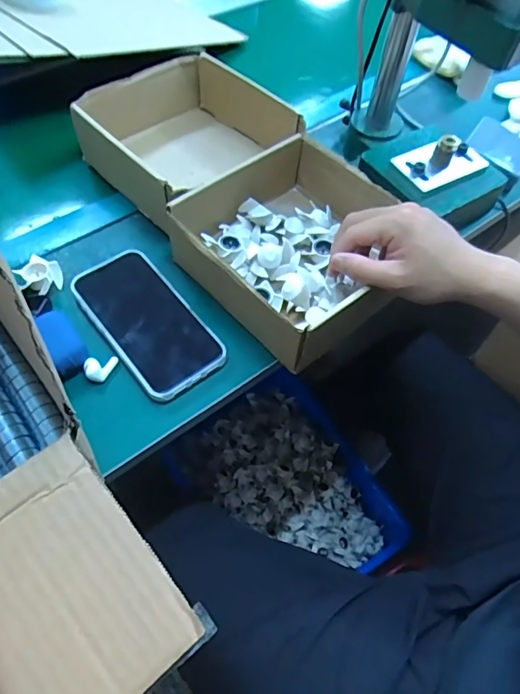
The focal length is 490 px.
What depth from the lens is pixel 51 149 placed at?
69.2 centimetres

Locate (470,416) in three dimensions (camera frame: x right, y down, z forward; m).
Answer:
(0.275, 0.090, 0.635)

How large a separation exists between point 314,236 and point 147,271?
0.594ft

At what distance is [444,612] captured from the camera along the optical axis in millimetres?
468

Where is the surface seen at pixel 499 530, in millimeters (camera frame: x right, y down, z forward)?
(255, 195, 517)

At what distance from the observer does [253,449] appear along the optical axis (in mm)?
1049

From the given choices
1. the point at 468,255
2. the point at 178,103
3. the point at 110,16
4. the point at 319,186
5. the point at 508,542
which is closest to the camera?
the point at 468,255

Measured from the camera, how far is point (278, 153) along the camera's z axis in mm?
530

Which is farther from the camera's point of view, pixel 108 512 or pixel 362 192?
pixel 362 192

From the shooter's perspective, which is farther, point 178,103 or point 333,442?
point 333,442

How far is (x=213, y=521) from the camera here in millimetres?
551

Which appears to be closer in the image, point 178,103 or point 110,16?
point 178,103

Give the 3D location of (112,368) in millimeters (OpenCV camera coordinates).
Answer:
(-135, 20, 447)

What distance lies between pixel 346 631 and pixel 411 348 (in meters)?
0.40

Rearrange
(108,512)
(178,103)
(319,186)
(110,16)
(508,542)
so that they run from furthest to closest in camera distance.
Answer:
(110,16) → (178,103) → (319,186) → (508,542) → (108,512)

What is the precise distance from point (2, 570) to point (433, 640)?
0.39 metres

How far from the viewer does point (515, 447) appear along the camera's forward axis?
578 millimetres

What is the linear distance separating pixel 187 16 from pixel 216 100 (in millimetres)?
422

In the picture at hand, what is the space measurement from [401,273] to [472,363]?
34.3 centimetres

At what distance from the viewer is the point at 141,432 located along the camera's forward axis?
0.42 meters

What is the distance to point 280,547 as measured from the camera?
552 millimetres

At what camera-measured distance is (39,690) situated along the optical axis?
243 millimetres

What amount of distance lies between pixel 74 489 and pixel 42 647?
0.08 meters
